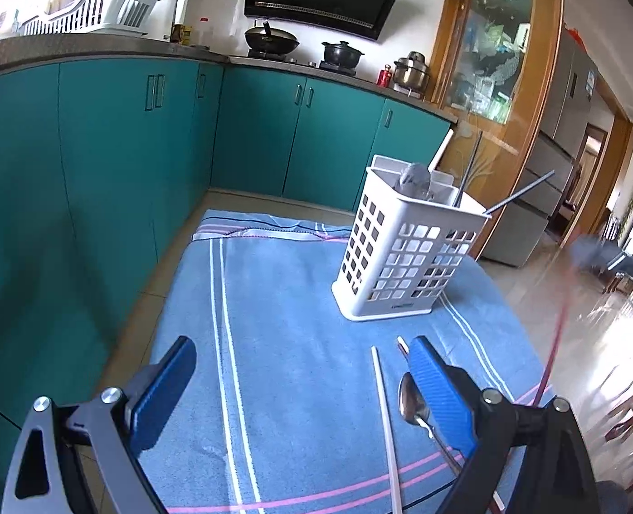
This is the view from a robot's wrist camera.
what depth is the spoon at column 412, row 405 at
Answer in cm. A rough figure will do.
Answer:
22cm
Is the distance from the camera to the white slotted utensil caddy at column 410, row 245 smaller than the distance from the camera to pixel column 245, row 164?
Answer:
yes
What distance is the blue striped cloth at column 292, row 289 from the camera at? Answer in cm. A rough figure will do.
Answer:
33cm
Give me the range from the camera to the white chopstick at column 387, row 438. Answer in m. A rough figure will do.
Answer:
0.20m
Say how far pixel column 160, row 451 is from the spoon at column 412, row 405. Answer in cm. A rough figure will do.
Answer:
22cm
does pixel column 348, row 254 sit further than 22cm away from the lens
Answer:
yes
